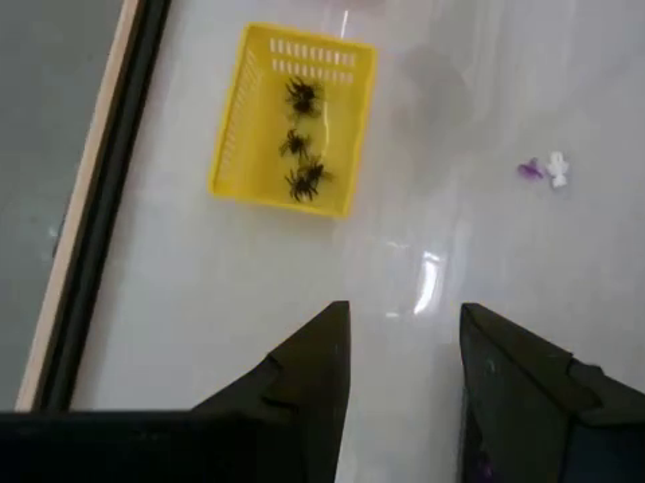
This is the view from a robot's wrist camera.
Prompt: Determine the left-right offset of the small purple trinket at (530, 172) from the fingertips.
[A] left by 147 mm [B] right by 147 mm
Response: B

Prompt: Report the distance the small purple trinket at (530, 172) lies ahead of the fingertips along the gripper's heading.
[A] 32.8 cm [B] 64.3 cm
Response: A

